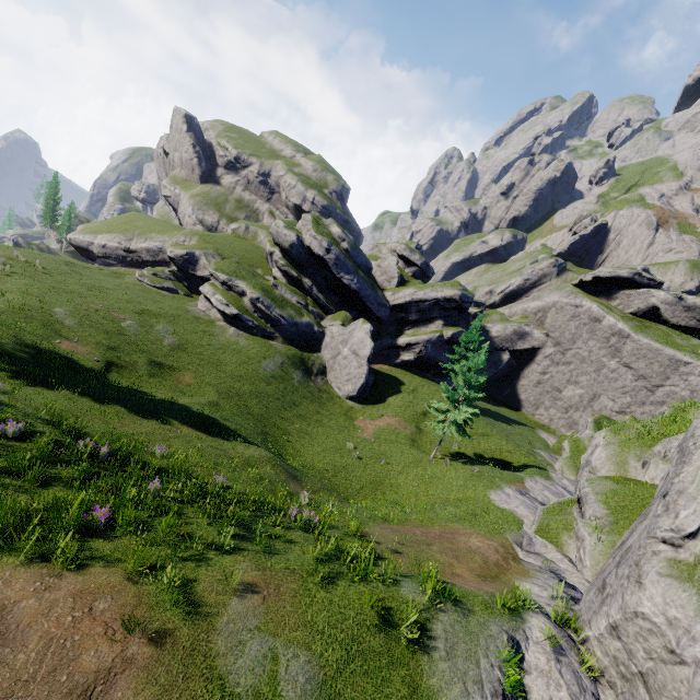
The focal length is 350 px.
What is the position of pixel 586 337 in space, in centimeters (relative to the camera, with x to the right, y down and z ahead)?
(3108, -165, 4594)

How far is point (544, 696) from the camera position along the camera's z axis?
8398 mm

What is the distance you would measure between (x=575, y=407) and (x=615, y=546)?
34.5 m

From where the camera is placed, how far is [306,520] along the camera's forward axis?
14281 millimetres

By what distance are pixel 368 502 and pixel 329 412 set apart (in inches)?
517

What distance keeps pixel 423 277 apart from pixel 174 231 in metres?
37.7

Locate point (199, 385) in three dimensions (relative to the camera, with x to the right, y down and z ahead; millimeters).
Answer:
(-12152, 2872, 28281)

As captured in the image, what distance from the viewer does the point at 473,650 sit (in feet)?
28.8

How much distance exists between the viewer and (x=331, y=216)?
6419 centimetres

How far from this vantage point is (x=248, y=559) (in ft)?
30.7

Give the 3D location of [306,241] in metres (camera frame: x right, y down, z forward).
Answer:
(-5.36, -13.51, 43.44)

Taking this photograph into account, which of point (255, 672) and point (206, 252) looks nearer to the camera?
point (255, 672)

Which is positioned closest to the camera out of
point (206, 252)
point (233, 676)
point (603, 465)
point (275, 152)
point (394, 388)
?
point (233, 676)

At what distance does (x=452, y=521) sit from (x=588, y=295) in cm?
4444

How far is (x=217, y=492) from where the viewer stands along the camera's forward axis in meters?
14.6

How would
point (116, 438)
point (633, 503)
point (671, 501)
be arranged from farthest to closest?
point (633, 503), point (116, 438), point (671, 501)

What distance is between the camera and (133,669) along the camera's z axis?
20.1 feet

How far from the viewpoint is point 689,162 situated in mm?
78562

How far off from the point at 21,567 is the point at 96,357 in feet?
66.9

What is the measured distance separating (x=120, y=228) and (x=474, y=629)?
5764cm

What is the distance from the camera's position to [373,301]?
45.3m

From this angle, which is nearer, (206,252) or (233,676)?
(233,676)

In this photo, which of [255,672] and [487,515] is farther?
[487,515]
